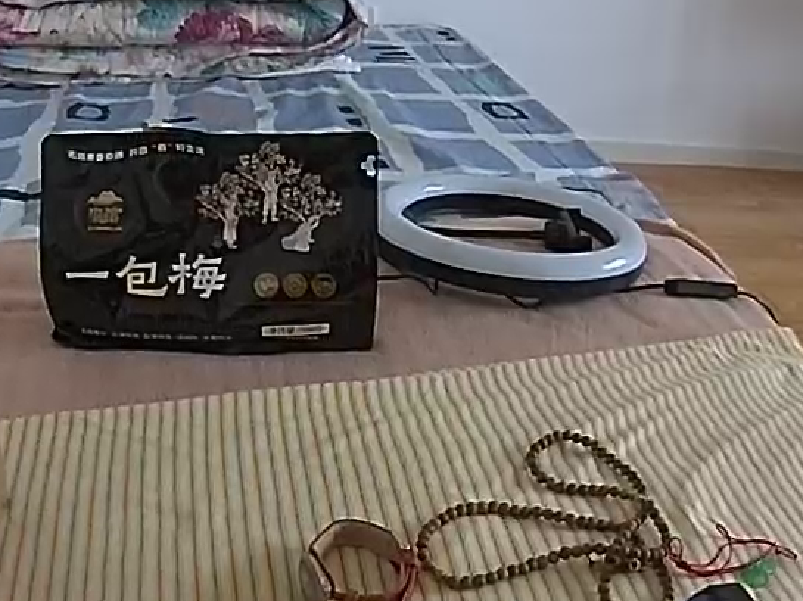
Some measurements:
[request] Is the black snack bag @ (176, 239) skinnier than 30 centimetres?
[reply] Yes.
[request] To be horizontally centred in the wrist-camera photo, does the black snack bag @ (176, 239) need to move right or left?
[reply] right
